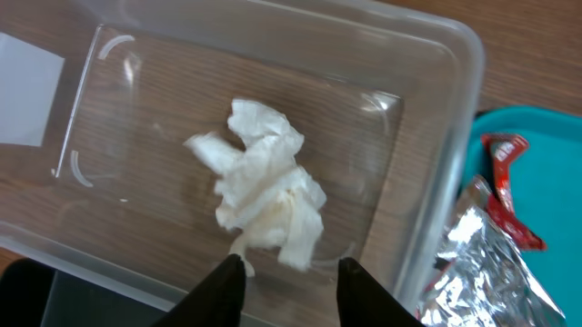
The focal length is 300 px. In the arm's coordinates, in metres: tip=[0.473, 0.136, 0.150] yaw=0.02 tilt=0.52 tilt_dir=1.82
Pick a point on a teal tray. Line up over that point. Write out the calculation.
Teal tray: at (546, 169)
Going straight down, the gripper lands at: (310, 222)
Error right in the image ≈ 0.176 m
Error up in the image ≈ 0.037 m
Image right, in the arm's axes = (cos(yaw), sin(yaw)) = (cos(0.02), sin(0.02)) = (1.000, 0.020)
Image up, in the arm's axes = (-sin(yaw), cos(yaw)) = (-0.020, 1.000)
Move = error right × image right + error up × image up = 0.176 × (1.000, 0.020) + 0.037 × (-0.020, 1.000) = (0.175, 0.041) m
New position = tip + move = (0.473, 0.136) + (0.175, 0.041) = (0.648, 0.177) m
Distance to move = √(0.175² + 0.041²) = 0.180 m
Already lined up (within 0.02 m)? 0.180 ≥ 0.02, so no
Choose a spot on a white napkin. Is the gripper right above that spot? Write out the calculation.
White napkin: at (274, 196)
Going straight down, the gripper lands at: (310, 222)
Error right in the image ≈ -0.025 m
Error up in the image ≈ 0.016 m
Image right, in the arm's axes = (cos(yaw), sin(yaw)) = (cos(0.02), sin(0.02)) = (1.000, 0.020)
Image up, in the arm's axes = (-sin(yaw), cos(yaw)) = (-0.020, 1.000)
Move = error right × image right + error up × image up = -0.025 × (1.000, 0.020) + 0.016 × (-0.020, 1.000) = (-0.025, 0.015) m
New position = tip + move = (0.473, 0.136) + (-0.025, 0.015) = (0.448, 0.151) m
Distance to move = √((-0.025)² + 0.015²) = 0.029 m
Lined up (within 0.02 m)? 0.029 ≥ 0.02, so no
